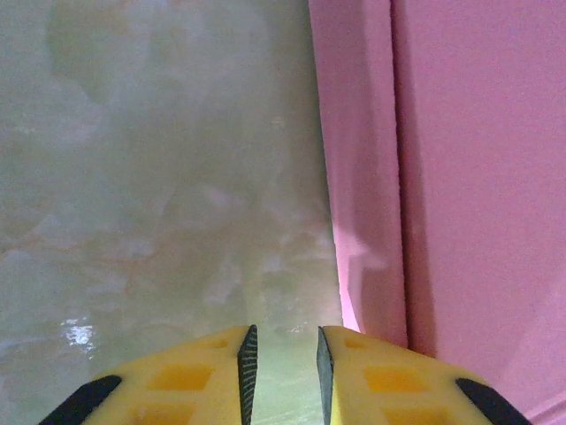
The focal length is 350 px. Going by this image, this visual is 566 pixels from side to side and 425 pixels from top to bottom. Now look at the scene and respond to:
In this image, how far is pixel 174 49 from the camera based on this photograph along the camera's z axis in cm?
8.2

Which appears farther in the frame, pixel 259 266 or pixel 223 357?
pixel 259 266

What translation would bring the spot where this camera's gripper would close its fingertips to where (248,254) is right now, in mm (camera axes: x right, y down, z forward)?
(-11, -18, 1)

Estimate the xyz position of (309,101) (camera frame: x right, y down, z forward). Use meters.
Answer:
(0.007, -0.030, 0.093)

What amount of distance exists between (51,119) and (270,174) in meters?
0.053

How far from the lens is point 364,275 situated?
9.6 cm

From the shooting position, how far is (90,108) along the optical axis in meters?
0.079

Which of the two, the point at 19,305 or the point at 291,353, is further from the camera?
the point at 291,353

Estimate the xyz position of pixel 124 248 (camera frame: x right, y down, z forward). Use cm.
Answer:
(-4.0, 0.9, 8.8)

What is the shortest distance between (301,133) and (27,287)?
0.078 m

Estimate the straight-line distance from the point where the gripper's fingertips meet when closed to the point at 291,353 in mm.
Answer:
18

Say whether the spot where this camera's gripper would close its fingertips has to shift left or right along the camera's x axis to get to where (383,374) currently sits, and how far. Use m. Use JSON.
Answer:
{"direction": "right", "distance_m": 0.018}

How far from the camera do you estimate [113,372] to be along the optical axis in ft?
0.212

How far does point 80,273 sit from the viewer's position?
0.086 metres

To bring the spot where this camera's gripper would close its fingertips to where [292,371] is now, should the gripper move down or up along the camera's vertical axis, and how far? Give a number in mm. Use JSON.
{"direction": "down", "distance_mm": 20}

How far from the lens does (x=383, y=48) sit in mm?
76

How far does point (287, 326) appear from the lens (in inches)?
4.11

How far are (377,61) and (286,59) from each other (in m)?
0.024

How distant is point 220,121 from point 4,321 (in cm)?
7.2

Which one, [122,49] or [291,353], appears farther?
[291,353]

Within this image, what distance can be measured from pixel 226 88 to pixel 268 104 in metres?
0.011

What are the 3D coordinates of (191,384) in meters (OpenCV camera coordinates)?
(-0.017, 0.032, 0.065)

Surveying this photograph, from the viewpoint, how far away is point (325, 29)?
0.274ft

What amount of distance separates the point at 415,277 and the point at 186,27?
0.082m

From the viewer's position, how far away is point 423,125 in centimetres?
8.3
